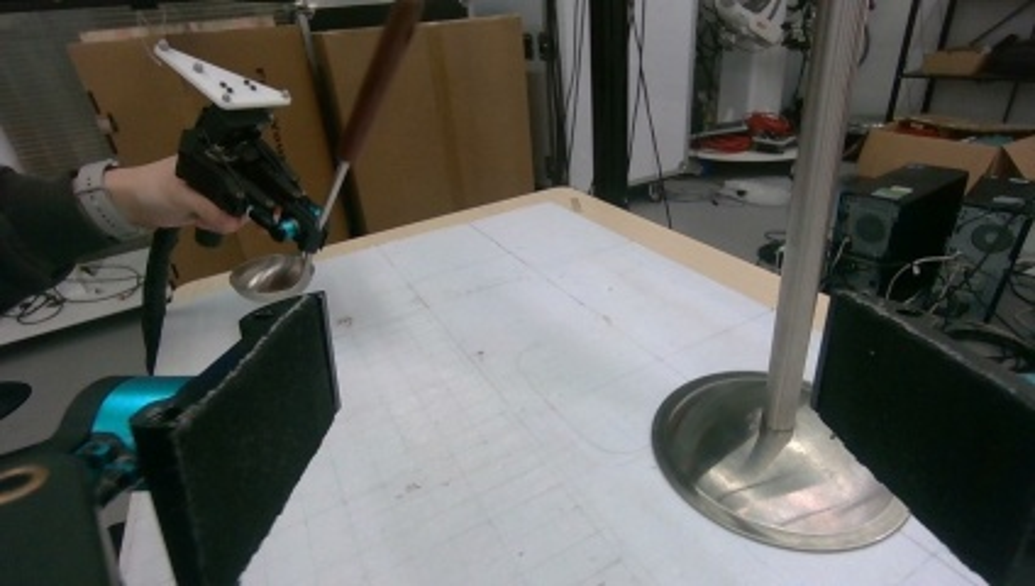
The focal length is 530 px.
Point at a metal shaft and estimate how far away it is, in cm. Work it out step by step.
Location: (823, 123)
Endpoints: (791, 211), (829, 217)
Size in pixels = √((829 − 791)² + (217 − 211)²) = 38 px
Actual size ≈ 1.7 cm
Distance = focal length × actual size ÷ size in pixels = 530 × 1.7 ÷ 38 = 23.7 cm
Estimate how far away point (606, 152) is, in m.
1.51
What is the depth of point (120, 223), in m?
0.45
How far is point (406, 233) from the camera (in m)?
0.75
